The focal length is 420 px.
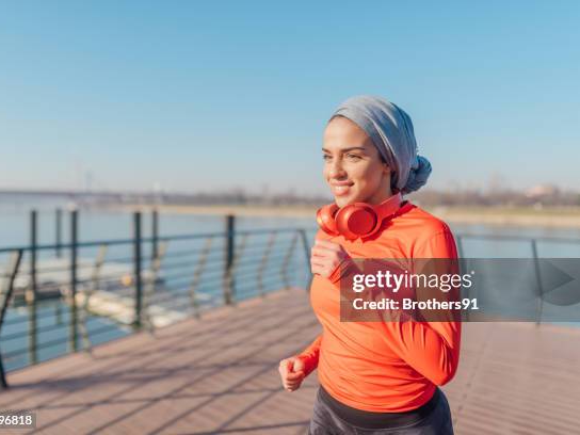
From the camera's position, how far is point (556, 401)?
291 cm

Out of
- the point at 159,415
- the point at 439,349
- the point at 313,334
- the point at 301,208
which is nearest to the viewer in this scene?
the point at 439,349

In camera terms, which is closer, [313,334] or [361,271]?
[361,271]

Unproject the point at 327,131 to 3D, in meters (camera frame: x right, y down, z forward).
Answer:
(0.09, -0.20, 0.97)

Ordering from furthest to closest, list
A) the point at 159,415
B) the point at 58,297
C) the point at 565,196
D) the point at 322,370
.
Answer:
the point at 565,196, the point at 58,297, the point at 159,415, the point at 322,370

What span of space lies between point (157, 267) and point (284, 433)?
2802mm

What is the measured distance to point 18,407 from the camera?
261 centimetres

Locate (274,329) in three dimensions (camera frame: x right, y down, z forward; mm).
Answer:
(-165, 1199, 4423)

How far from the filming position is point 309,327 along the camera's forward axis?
178 inches

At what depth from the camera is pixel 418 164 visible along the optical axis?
109cm

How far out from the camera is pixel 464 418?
2.65 meters

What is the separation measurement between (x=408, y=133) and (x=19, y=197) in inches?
2021

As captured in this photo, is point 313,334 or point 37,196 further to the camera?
point 37,196

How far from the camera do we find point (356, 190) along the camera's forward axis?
96cm

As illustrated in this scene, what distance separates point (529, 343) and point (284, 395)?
2.63 meters

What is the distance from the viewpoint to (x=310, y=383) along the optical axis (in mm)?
3103

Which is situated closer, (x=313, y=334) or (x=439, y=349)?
(x=439, y=349)

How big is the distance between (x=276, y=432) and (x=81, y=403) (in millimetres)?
1317

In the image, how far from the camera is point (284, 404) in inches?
109

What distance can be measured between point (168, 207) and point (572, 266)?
51.1m

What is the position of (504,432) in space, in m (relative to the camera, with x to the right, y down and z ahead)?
(1.29, 1.29, 2.51)

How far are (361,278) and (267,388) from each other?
2452 millimetres

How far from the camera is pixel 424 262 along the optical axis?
87cm
